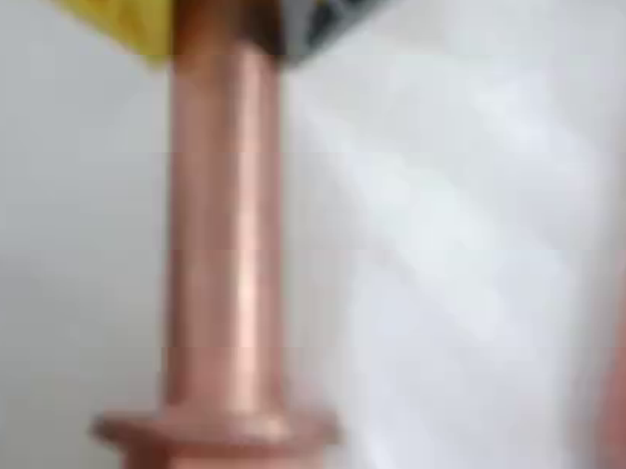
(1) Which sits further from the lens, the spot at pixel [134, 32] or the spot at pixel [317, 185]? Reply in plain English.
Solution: The spot at pixel [317, 185] lies farther out.
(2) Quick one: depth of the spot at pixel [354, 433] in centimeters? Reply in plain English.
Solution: Close to 16.1 cm.
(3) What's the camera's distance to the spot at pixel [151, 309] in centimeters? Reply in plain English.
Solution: I'd estimate 14.3 cm.
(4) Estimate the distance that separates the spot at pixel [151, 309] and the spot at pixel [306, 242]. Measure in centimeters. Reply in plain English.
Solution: My estimate is 3.5 cm.
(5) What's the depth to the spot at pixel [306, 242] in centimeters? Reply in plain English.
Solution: 14.5 cm or so.
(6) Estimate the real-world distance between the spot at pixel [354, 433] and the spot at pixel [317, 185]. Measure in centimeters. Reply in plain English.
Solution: Estimated: 5.8 cm.
